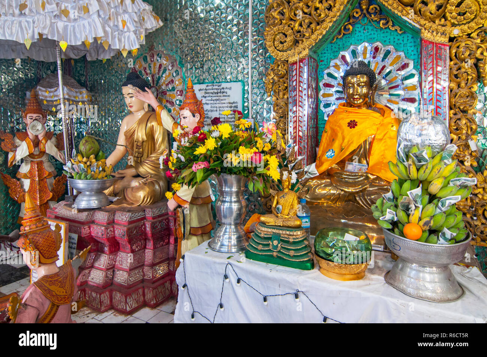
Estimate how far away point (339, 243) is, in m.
1.71
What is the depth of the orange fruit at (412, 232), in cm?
150.5
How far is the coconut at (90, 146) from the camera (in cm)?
326.8
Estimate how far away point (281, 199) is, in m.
2.07
